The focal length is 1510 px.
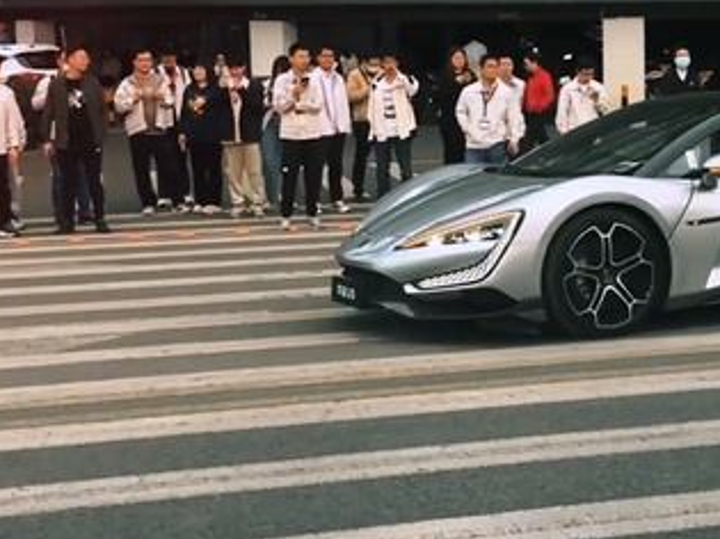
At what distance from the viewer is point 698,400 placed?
22.6 feet

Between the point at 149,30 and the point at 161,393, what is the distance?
1562 inches

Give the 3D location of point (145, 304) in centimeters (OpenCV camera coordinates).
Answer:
(-149, 25, 1070)

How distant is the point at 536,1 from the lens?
133 ft

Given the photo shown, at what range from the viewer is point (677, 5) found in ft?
134

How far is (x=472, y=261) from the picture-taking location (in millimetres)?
8262

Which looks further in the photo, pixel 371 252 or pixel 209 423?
pixel 371 252

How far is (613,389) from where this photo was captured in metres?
7.21

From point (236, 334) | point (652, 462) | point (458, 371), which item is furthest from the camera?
point (236, 334)

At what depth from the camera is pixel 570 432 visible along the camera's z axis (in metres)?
6.43

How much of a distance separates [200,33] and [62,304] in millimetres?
35332

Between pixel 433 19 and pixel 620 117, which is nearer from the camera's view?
pixel 620 117

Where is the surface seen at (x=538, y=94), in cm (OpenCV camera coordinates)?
(207, -204, 1751)

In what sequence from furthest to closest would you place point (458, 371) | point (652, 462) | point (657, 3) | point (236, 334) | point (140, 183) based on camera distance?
1. point (657, 3)
2. point (140, 183)
3. point (236, 334)
4. point (458, 371)
5. point (652, 462)

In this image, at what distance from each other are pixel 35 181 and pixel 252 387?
14.6 metres

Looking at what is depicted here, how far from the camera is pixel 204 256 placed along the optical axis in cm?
1332

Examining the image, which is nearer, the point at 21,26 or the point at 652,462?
the point at 652,462

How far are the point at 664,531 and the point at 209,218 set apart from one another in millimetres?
12157

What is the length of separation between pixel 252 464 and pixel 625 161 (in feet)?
11.8

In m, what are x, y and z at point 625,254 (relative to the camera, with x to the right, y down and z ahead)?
(1.50, -0.09, 8.45)

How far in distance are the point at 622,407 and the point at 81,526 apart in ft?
8.49

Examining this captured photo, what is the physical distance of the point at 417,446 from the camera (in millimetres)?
6346

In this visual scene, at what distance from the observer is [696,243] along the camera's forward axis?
8.54 meters
